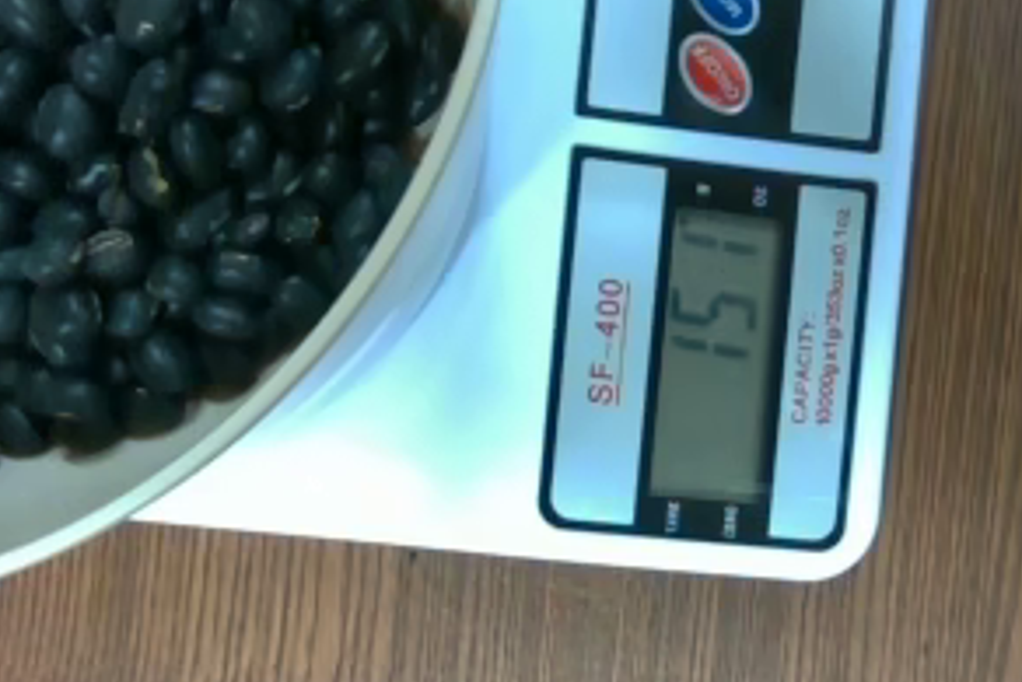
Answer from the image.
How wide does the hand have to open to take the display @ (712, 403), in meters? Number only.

0.019

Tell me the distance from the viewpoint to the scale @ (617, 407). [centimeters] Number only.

20.2

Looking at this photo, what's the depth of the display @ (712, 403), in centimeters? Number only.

20.4

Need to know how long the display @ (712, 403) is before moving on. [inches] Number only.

2.0

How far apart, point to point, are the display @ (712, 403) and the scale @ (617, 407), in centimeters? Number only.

1.7

